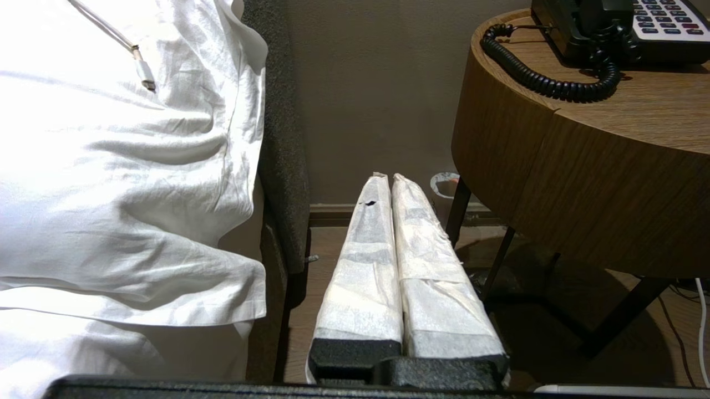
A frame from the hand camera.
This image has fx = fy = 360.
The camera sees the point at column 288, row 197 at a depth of 64 centimeters.
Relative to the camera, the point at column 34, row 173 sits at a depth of 22 centimeters.
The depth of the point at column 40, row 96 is 26 centimeters.
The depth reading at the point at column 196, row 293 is 28 centimeters.
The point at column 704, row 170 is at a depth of 29 centimeters.
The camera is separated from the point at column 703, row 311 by 82 centimeters.
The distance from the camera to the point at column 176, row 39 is 35 centimeters.
